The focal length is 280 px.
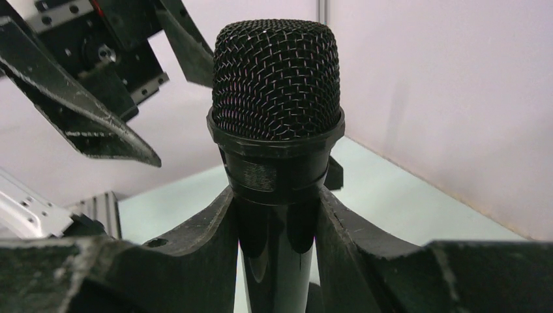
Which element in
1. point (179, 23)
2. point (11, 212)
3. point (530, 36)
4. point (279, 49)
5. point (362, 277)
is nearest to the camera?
point (362, 277)

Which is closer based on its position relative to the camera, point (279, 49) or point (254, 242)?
point (279, 49)

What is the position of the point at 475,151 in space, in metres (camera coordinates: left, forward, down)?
(-0.426, 0.604, -0.013)

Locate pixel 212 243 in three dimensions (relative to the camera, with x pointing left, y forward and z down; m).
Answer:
(0.019, 0.078, 0.024)

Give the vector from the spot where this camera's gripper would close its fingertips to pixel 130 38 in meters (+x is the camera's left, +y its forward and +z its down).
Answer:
(0.122, 0.080, -0.115)

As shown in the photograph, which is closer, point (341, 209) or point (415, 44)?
point (341, 209)

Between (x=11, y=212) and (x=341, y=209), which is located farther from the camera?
(x=11, y=212)

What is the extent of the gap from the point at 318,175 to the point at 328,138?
17 mm

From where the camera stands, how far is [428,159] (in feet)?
2.34

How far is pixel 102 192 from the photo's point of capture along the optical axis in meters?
0.77

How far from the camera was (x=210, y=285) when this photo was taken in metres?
0.07

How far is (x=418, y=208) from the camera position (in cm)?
63.9

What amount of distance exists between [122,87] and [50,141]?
1.947ft

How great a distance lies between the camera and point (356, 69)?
32.67 inches

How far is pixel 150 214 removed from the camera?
0.69 m

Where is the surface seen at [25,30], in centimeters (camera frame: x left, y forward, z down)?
(15.8, 17.4, -8.0)

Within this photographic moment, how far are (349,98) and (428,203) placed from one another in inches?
16.04

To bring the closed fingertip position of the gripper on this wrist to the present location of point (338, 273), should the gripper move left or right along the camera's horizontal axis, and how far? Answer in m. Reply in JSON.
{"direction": "right", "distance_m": 0.017}

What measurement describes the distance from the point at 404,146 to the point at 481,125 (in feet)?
0.69

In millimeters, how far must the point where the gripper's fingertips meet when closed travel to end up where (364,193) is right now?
588

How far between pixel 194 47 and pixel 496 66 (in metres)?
0.56

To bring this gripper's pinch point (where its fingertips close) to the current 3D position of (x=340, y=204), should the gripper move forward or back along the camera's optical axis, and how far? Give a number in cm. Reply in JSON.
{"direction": "back", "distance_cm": 3.7}

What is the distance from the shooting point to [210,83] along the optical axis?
0.26m

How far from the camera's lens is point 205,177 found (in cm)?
80.7

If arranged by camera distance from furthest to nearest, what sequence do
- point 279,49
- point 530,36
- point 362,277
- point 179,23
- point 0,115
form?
point 0,115 > point 530,36 > point 179,23 > point 279,49 > point 362,277

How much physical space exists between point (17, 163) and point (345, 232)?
0.85 metres

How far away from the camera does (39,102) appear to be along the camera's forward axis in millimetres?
188
